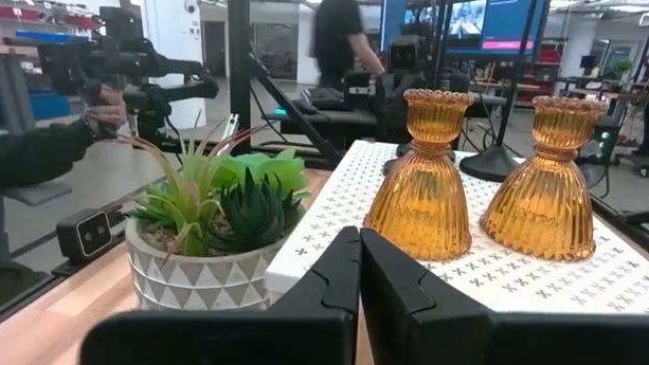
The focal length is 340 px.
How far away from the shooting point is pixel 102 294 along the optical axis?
329mm

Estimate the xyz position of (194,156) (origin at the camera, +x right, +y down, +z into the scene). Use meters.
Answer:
(-0.092, -0.019, 0.242)

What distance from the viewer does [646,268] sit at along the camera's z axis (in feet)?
0.651

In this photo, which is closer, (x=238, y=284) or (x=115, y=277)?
(x=238, y=284)

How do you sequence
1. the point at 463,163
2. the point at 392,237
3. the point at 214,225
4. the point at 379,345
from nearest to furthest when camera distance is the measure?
the point at 379,345 → the point at 392,237 → the point at 214,225 → the point at 463,163

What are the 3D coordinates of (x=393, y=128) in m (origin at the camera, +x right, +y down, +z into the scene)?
(0.146, -0.115, 0.729)

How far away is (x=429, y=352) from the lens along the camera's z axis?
5.0cm

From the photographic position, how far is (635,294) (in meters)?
0.174

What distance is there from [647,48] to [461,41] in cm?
398.1

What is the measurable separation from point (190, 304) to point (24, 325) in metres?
0.160

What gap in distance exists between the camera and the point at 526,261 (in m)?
0.200

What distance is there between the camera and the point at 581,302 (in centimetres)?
16.7

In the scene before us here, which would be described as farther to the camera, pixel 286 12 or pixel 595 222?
pixel 286 12

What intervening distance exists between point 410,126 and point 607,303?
0.137m

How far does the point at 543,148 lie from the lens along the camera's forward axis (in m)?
0.213

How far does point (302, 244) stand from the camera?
0.203m

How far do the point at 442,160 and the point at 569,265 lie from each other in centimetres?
9.5

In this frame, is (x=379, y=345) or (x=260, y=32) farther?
(x=260, y=32)

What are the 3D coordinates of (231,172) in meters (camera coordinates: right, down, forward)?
(-0.065, -0.007, 0.239)

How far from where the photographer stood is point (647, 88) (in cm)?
356.0

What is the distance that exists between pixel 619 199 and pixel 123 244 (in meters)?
3.697

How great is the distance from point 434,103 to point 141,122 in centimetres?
82.6

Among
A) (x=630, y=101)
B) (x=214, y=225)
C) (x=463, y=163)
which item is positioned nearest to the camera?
(x=214, y=225)
